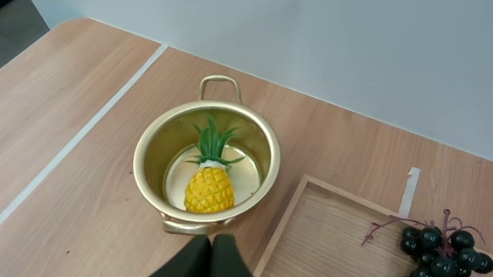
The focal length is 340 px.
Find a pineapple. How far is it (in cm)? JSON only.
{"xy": [209, 192], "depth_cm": 37.2}
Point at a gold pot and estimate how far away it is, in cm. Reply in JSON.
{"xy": [163, 171], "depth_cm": 43.7}
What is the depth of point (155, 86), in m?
0.545
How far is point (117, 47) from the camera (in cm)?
59.9
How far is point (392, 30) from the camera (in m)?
0.386
